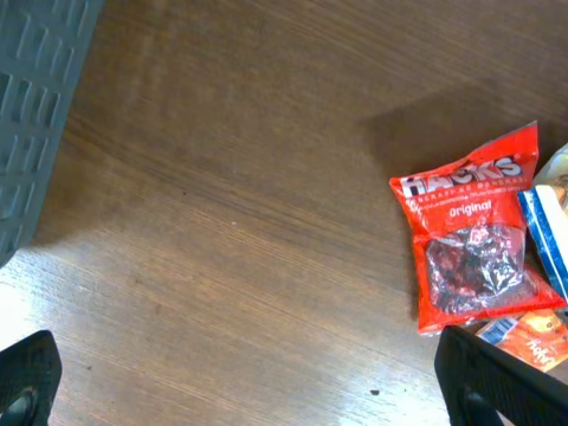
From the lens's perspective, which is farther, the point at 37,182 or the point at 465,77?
the point at 465,77

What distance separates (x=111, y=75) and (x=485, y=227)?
0.339 m

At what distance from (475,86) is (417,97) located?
50 millimetres

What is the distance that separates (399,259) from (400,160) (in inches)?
3.50

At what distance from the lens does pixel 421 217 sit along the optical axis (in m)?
0.323

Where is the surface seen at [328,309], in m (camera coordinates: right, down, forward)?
(0.040, 0.089, 0.357)

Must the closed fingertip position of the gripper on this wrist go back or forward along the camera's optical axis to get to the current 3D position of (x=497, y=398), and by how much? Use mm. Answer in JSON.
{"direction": "back", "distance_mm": 18}

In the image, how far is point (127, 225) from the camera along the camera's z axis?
1.125ft

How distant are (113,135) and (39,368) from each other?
0.293 metres

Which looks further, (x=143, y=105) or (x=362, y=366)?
(x=362, y=366)

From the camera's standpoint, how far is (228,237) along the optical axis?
0.348 m

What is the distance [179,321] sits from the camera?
35.3cm

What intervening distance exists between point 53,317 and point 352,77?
1.160ft

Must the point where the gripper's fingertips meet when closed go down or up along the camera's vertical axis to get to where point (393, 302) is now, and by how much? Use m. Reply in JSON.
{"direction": "down", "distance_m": 0.048}

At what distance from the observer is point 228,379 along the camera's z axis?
14.14 inches

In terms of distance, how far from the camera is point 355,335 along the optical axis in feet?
1.181

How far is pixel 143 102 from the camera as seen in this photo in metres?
0.334

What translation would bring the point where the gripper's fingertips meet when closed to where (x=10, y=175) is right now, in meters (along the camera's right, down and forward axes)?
(-0.186, -0.061, 0.162)

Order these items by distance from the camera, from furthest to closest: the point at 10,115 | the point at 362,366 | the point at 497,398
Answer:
1. the point at 362,366
2. the point at 10,115
3. the point at 497,398

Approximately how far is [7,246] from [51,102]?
0.122 m

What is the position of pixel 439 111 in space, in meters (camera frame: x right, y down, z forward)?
(0.134, -0.088, 0.346)

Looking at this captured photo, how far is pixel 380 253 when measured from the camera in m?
0.354

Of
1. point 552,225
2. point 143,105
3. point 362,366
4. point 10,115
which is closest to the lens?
point 10,115

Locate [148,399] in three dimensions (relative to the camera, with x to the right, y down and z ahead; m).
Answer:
(-0.131, 0.180, 0.358)

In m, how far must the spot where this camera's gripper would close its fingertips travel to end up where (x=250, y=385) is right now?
0.296

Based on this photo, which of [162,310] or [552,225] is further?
[162,310]

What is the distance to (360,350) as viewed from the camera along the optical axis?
362mm
